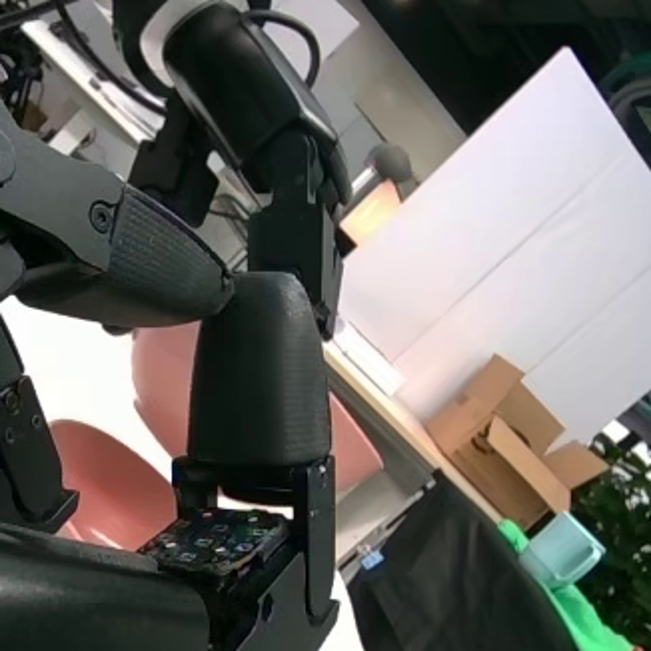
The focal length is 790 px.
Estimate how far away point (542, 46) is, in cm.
441.0
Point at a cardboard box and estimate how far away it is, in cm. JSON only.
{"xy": [496, 430], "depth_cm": 200.0}
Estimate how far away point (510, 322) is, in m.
2.161
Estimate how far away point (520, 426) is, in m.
2.133
